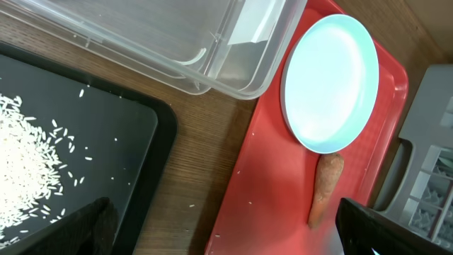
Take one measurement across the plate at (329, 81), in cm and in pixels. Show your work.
Real span ≈ 18.4 cm
Edge pixels: (310, 149), (350, 17)
Apparent span = √((350 - 310)² + (149 - 17)²) = 138 px
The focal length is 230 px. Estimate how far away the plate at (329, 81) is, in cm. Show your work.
Depth = focal length · real span / apparent span = 230 · 18.4 / 138 = 30.7 cm
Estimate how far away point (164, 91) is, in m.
0.231
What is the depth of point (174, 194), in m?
0.256
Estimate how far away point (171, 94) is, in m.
0.235
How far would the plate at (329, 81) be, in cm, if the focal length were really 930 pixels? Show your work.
Depth = focal length · real span / apparent span = 930 · 18.4 / 138 = 124.0 cm
